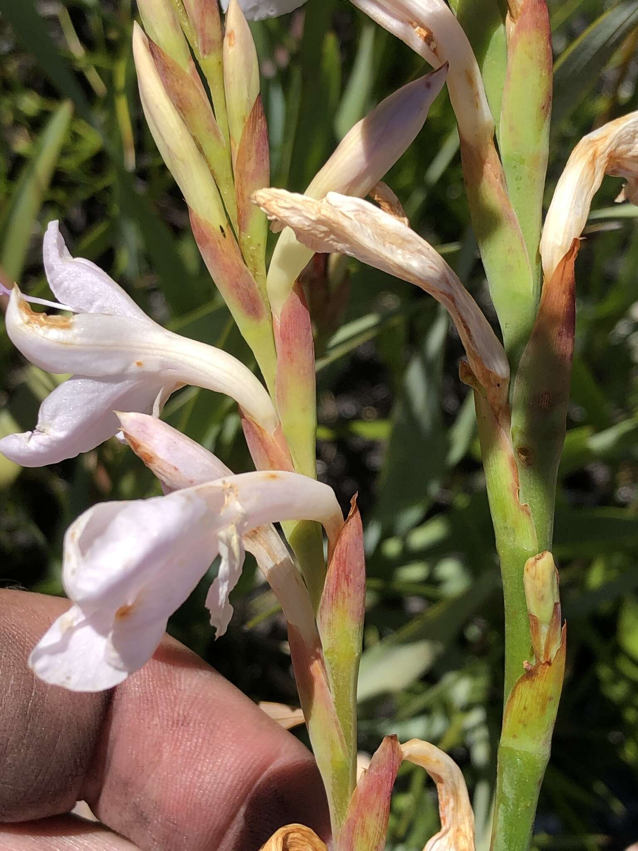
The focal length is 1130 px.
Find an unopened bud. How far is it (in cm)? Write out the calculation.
Location: (358, 168)
Edges: (268, 293), (445, 65)
Apparent size = sqrt((445 - 268)**2 + (293 - 65)**2) = 289 px
Real size ~ 3.4 cm
Depth = focal length * real size / apparent size = 1130 * 3.4 / 289 = 13.3 cm
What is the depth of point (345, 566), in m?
0.129
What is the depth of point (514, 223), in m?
0.128
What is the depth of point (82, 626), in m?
0.112
